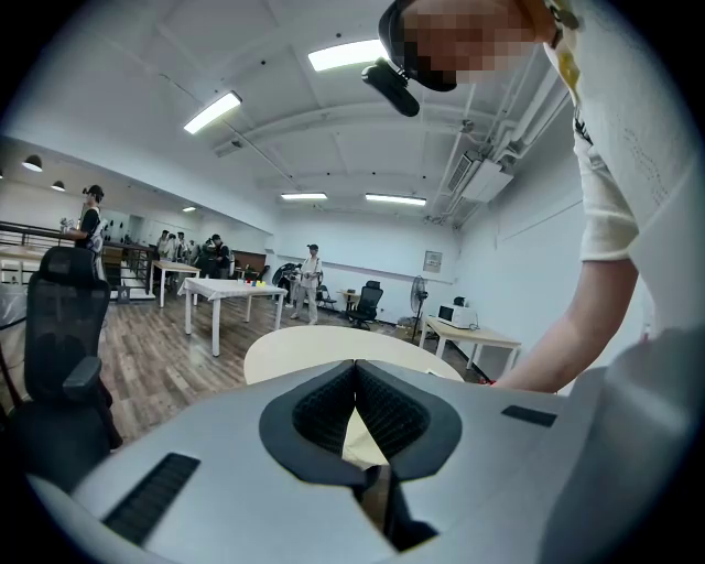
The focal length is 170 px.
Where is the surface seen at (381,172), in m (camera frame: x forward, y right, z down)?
(3.682, 0.741, -2.694)

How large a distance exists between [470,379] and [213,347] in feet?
12.760

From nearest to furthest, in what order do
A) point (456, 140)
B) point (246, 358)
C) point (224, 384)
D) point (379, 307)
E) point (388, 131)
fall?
point (246, 358), point (224, 384), point (456, 140), point (388, 131), point (379, 307)

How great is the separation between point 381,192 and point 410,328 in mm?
4141

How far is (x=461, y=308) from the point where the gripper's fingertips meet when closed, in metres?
2.472

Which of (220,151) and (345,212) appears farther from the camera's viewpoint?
(345,212)

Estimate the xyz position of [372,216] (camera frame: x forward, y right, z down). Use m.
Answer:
(5.537, 0.728, -2.227)

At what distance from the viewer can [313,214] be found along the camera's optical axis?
6112 mm

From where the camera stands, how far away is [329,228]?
5.920 meters

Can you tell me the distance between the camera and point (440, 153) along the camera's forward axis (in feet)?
8.593

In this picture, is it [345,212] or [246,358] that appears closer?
[246,358]

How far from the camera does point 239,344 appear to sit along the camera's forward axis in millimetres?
2202

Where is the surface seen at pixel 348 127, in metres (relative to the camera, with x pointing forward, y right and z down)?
(2.292, -0.056, -2.680)

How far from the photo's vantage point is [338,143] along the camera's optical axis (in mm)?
2923

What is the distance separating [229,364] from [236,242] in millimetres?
6645

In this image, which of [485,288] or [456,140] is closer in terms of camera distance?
[456,140]

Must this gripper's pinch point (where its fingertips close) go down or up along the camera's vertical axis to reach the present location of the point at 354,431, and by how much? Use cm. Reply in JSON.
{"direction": "down", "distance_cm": 37.2}

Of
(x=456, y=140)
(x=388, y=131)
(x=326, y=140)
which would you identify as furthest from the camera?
(x=326, y=140)

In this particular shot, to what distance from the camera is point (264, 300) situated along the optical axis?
220.89 inches

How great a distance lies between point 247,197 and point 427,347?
22.948ft

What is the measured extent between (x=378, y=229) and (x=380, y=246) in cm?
58.4

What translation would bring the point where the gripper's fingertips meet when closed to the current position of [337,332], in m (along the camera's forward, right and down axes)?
(1.070, -0.112, 0.324)

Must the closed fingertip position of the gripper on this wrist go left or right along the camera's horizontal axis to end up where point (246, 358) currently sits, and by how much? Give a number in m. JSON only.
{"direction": "left", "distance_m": 0.446}

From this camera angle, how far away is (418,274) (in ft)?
16.892

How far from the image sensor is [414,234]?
17.007ft

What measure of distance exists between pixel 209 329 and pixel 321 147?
4.339m

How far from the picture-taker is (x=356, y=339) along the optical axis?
3.653 ft
